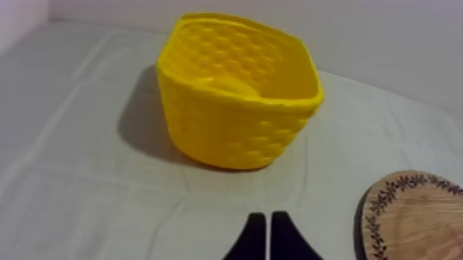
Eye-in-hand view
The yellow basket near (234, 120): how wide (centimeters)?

17.1 centimeters.

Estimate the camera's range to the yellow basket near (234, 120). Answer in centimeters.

33.1 centimeters.

